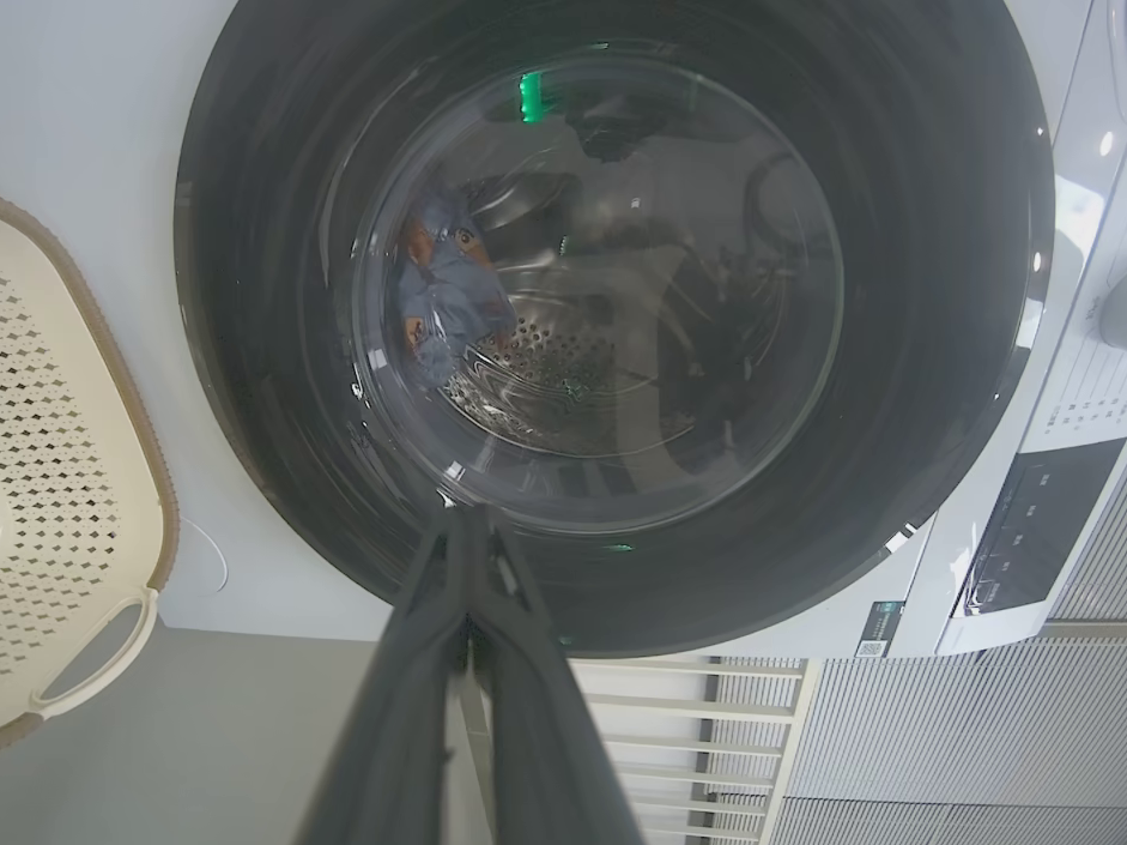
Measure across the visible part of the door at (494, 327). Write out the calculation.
True span ≈ 44.1 cm
Endpoints: (186, 327), (1018, 327)
Apparent span = 1018 - 186 = 832 px
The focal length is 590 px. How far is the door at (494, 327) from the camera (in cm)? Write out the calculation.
Depth = focal length * true span / apparent span = 590 * 44.1 / 832 = 31.3 cm
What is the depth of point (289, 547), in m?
0.48
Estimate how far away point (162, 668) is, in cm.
58.5
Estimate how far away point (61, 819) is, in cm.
46.3
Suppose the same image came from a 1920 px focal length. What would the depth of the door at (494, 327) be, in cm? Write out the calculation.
Depth = focal length * true span / apparent span = 1920 * 44.1 / 832 = 101.8 cm
